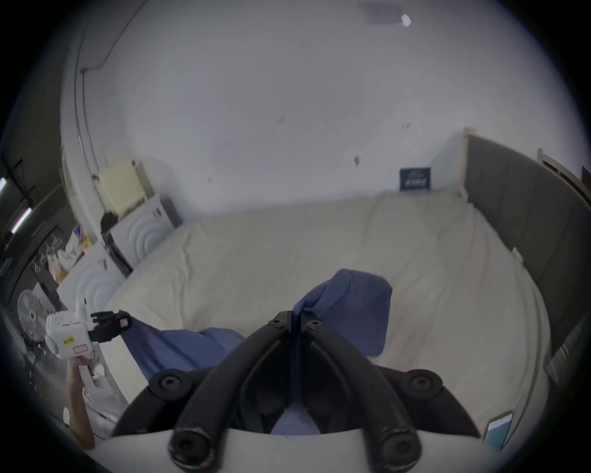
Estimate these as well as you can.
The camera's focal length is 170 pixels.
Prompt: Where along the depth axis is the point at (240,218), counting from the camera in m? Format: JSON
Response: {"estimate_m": 1.026}

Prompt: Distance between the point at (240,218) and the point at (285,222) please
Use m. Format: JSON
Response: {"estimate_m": 0.352}

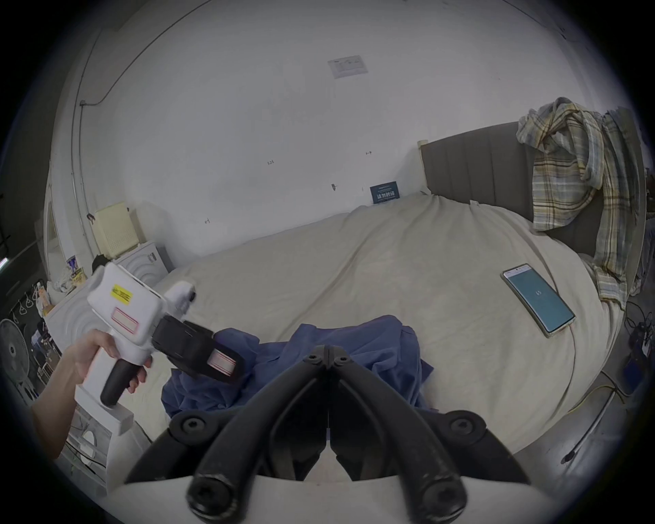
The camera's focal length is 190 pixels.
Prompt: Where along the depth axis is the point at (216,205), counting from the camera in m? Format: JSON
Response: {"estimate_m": 1.243}

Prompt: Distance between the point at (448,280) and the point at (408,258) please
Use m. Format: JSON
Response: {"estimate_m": 0.128}

